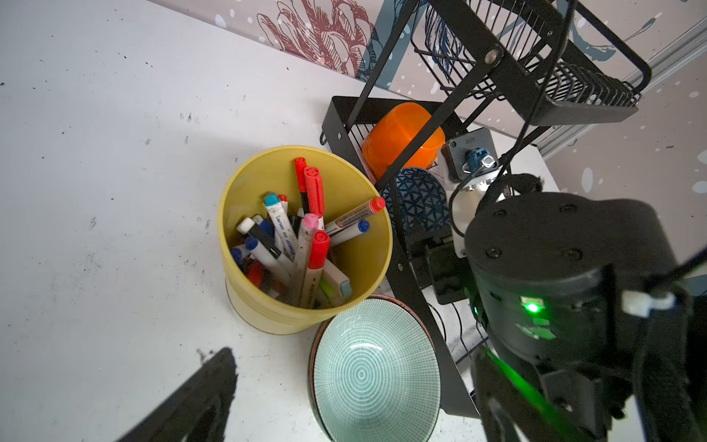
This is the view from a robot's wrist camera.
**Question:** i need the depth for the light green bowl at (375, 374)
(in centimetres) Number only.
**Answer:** 24.3

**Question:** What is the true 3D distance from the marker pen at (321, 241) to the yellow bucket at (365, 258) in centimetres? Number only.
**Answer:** 5.1

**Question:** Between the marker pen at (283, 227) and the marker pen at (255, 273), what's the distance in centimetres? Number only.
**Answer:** 4.1

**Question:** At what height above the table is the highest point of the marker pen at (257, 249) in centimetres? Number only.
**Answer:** 11.6

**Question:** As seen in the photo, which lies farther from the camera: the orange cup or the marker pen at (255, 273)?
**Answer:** orange cup

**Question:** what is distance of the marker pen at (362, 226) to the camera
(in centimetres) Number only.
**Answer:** 20.6

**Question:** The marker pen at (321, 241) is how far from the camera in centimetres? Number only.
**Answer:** 17.2

